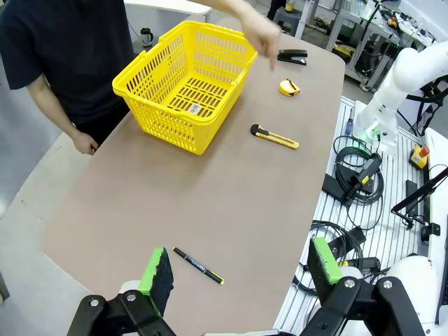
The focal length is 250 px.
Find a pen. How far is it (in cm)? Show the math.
Location: (199, 265)
Edge pixels: (172, 248), (223, 282)
Span in pixels = √((223 − 172)² + (282 − 248)²) = 61 px
Actual span ≈ 13.4 cm
Depth = focal length × actual span / span in pixels = 250 × 13.4 / 61 = 54.9 cm
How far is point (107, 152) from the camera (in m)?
0.645
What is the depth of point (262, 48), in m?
0.510
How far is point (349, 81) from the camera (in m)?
2.253
